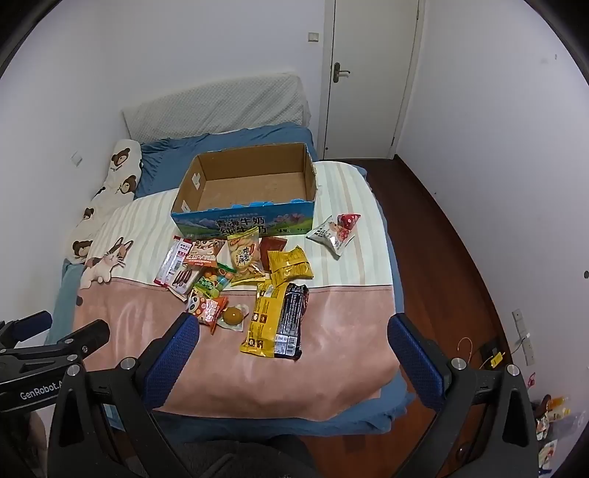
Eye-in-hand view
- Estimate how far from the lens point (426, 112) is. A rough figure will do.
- 159 cm
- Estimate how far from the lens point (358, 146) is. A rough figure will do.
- 219 cm
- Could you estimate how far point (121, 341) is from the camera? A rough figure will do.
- 44 cm
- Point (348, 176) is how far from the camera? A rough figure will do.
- 72 cm
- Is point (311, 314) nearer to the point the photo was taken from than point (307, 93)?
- yes
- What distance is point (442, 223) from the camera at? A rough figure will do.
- 177 cm
